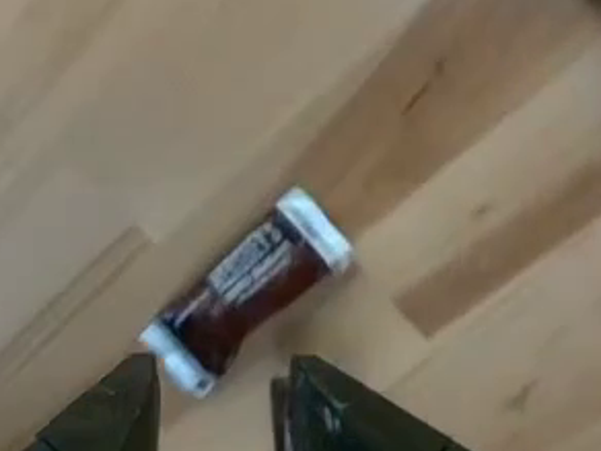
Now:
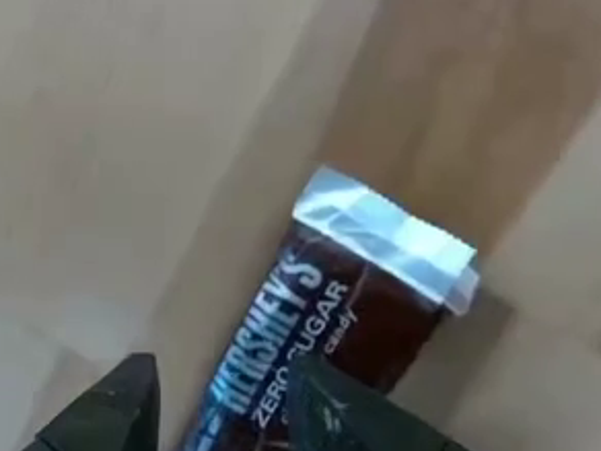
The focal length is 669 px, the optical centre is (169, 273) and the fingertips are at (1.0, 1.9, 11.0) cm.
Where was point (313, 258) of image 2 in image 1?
[280, 227]
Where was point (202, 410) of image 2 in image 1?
[200, 287]
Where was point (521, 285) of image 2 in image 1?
[366, 258]
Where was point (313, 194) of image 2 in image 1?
[289, 198]
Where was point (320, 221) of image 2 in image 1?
[288, 212]
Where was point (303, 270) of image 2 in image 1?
[273, 231]
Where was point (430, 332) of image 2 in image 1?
[321, 277]
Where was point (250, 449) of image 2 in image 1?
[218, 311]
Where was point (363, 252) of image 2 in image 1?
[304, 232]
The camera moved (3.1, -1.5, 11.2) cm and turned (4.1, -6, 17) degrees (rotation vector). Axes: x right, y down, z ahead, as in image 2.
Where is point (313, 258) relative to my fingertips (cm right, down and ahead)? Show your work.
In image 1: (280, 227)
Lens distortion: too large to triangulate
Estimated depth: about 10.9 cm
Right of the camera = (x - centre x) * depth / focal length = (313 - 169) * 10.9 / 669 = 2.3 cm
Down from the camera = (y - centre y) * depth / focal length = (258 - 273) * 10.9 / 669 = -0.2 cm
From the fingertips = (right, down, depth) - fingertips = (2.3, -0.2, 10.9) - (1.0, 1.9, 11.0) = (1.3, -2.1, -0.1) cm
Would the fingertips close on that exact spot? no
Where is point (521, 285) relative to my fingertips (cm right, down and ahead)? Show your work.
In image 1: (366, 258)
Lens distortion: small
With the camera's turn undone = (366, 258) rotated by (-4.1, 6, -17) degrees = (437, 236)
Disparity in x = 437 - 521 = -84 px
Pixels from centre = 437 - 169 = 268 px
Depth = (focal length * move right - pixels from centre * move ahead) / disparity = (669 * 3.1 - 268 * 11.2) / (-84) = (2073.9 - 3001.6) / (-84) = -927.7 / (-84) = 11.0 cm
Right of the camera = (x - centre x) * depth / focal length = (521 - 169) * 11.0 / 669 = 5.8 cm
Down from the camera = (y - centre y) * depth / focal length = (285 - 273) * 11.0 / 669 = 0.2 cm
From the fingertips = (right, down, depth) - fingertips = (5.8, 0.2, 11.0) - (1.0, 1.9, 11.0) = (4.8, -1.7, 0.0) cm
Would the fingertips close on that exact spot? maybe
